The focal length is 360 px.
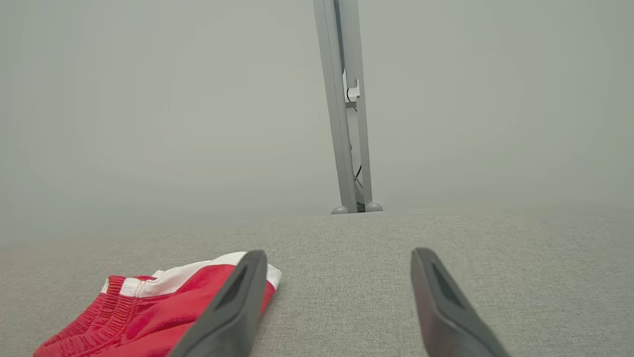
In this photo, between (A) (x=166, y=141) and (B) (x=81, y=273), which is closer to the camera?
(B) (x=81, y=273)

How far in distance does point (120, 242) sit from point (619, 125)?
88.9 centimetres

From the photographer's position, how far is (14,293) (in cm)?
41.9

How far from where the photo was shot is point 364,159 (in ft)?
2.505

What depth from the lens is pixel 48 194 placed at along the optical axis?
33.82 inches

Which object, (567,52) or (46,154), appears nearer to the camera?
(567,52)

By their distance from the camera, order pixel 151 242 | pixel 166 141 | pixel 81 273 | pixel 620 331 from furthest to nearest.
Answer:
pixel 166 141 > pixel 151 242 > pixel 81 273 > pixel 620 331

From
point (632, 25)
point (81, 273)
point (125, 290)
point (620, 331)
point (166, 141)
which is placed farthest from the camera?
point (166, 141)

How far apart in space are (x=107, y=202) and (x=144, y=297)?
64.7cm

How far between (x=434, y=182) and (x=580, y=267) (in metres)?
0.442

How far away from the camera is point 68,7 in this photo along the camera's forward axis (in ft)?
2.345

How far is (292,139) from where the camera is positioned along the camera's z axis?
2.498ft

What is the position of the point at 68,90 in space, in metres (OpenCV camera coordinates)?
(-0.501, -0.174, 0.768)

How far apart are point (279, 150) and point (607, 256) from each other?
0.587 metres

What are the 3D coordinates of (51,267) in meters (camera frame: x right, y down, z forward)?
(-0.350, 0.116, 0.472)

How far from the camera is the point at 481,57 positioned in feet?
2.166

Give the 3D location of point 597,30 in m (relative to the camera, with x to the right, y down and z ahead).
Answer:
(0.480, -0.255, 0.617)

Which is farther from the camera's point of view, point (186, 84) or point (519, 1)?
point (186, 84)

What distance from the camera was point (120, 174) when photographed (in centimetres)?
82.5

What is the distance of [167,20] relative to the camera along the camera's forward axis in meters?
0.708

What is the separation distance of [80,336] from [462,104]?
2.224 ft

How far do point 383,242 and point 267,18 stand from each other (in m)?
0.483

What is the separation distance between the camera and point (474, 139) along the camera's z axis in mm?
711
